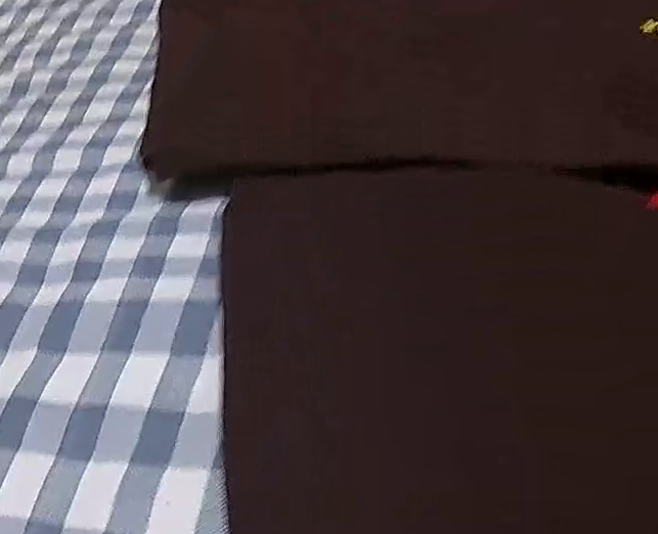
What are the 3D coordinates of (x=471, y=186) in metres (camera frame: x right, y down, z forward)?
(0.054, -0.032, 0.290)

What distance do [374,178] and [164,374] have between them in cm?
11.5

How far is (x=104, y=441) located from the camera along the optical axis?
232 millimetres

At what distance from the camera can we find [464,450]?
0.197 meters

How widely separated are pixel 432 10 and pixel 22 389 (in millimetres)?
303

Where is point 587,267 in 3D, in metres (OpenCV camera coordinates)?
(0.086, -0.003, 0.246)

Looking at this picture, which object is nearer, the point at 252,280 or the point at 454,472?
the point at 454,472

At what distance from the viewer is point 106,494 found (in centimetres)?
21.8

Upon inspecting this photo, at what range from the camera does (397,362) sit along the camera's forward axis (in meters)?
0.228

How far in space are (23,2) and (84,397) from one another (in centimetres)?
43.7

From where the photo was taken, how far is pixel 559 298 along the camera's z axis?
23.8 centimetres

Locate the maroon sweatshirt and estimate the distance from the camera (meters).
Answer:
(599, 392), 0.205 meters

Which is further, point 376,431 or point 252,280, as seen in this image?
point 252,280

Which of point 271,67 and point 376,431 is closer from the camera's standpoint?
point 376,431

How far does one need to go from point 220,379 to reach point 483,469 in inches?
3.62

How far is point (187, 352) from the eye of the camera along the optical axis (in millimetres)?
254

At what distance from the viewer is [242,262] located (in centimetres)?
27.5

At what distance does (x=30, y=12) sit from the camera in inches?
21.05
